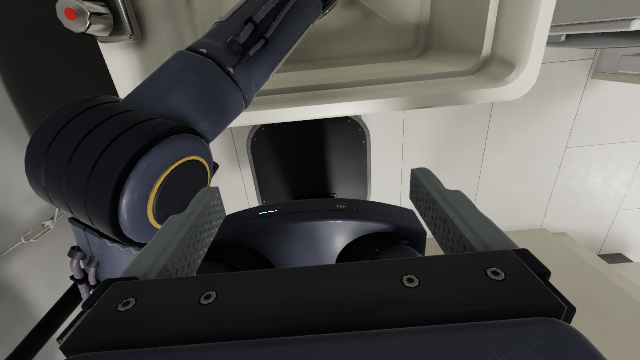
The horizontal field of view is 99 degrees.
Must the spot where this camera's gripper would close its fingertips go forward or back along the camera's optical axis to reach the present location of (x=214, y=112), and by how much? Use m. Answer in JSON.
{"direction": "forward", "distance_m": 0.057}

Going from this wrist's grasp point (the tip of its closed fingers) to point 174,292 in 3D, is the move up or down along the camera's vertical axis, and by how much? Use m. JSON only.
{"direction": "down", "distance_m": 0.022}

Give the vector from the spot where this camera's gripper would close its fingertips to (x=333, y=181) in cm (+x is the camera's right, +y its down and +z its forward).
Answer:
(5.7, -0.1, 95.5)

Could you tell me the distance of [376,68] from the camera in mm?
591

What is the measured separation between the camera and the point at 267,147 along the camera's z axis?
41.38 inches

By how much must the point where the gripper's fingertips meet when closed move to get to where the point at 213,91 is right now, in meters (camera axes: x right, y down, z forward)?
(-0.083, -0.078, 0.057)

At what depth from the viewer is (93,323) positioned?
0.214ft

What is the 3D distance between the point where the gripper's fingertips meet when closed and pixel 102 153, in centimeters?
13.0

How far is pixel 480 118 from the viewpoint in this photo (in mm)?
1273

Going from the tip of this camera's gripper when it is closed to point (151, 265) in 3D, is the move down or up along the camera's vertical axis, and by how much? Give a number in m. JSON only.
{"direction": "down", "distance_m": 0.024}

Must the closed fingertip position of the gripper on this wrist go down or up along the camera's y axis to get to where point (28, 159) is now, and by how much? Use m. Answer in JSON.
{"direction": "up", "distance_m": 0.020}

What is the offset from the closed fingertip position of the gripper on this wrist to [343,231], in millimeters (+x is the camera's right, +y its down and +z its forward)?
(45, 86, 333)

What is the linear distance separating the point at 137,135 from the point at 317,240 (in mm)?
376

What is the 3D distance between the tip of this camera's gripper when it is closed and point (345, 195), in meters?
0.992

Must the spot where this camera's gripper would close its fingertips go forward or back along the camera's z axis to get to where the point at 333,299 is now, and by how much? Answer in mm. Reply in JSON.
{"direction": "back", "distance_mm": 99}

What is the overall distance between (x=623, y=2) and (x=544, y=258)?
1.220 meters

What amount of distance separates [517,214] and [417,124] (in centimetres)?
80.2

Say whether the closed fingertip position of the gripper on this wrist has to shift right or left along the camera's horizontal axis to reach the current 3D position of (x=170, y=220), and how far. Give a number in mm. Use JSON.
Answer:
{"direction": "left", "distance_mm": 67}

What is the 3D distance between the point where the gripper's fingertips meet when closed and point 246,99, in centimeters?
14.1

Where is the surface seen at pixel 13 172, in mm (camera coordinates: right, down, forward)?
(-893, -22, 805)
